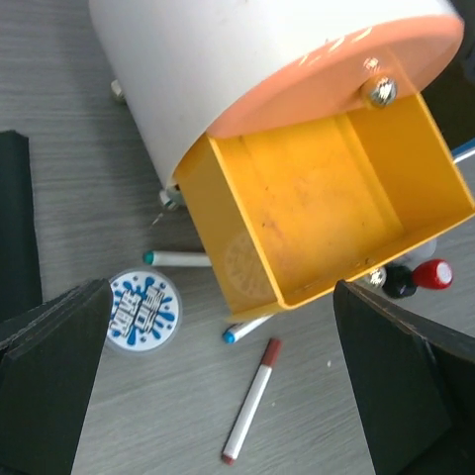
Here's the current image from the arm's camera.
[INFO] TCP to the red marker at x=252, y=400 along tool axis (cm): 3.6
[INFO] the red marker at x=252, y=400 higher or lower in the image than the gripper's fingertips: lower
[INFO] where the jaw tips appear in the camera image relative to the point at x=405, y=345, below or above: above
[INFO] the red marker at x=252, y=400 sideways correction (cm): right: 2.5
